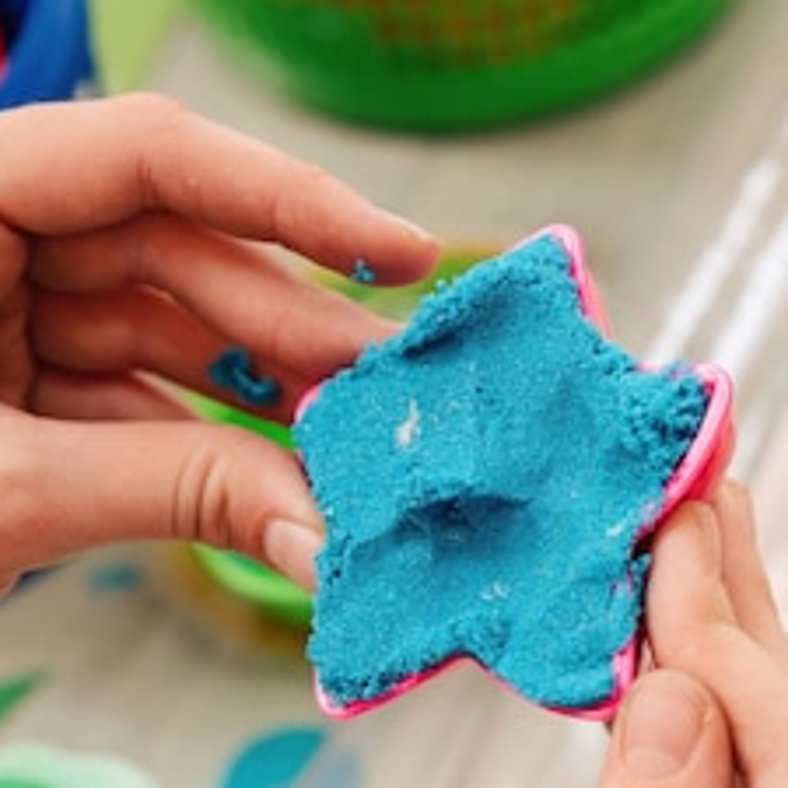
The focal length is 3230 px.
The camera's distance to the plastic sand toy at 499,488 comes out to 0.454 m.
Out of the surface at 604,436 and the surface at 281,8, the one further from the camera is the surface at 281,8.
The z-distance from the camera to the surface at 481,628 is 0.454 m.
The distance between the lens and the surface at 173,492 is 0.493 m.
